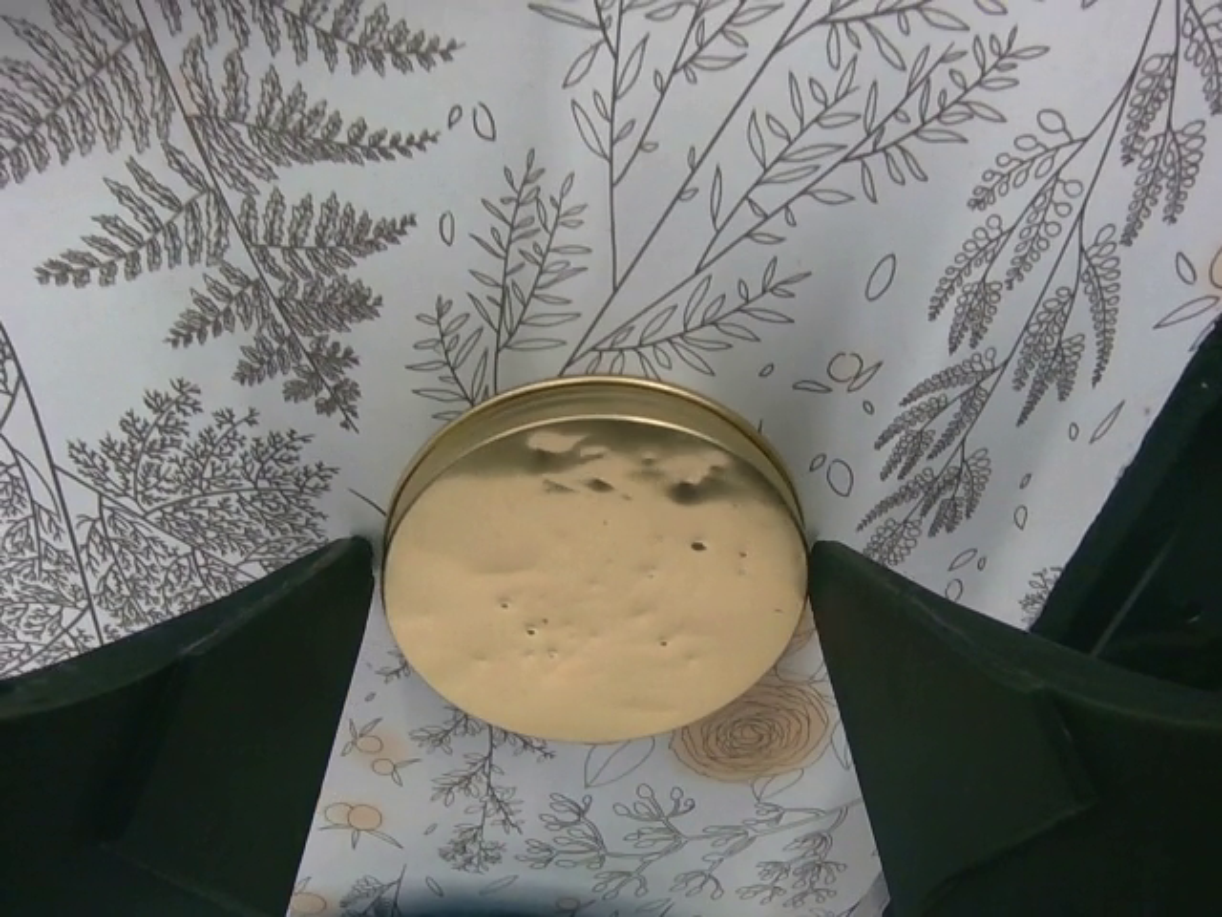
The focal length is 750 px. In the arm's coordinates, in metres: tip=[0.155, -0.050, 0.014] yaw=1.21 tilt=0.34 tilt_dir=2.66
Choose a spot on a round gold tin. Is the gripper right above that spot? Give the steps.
Round gold tin: pixel (596, 562)
Spot straight below the gripper: (589, 556)
Gap right in the image ≈ 0.001 m
Gap up in the image ≈ 0.006 m
Image right, in the arm's axes = (cos(yaw), sin(yaw)) = (cos(1.21), sin(1.21)) = (0.353, 0.936)
Image up, in the arm's axes = (-sin(yaw), cos(yaw)) = (-0.936, 0.353)
Move = gap right · image right + gap up · image up = 0.001 · (0.353, 0.936) + 0.006 · (-0.936, 0.353) = (-0.005, 0.003) m
New position = tip + move = (0.155, -0.050) + (-0.005, 0.003) = (0.150, -0.047) m
Length of the move = √((-0.005)² + 0.003²) = 0.006 m
Lined up (within 0.02 m)? 0.006 < 0.02, so yes
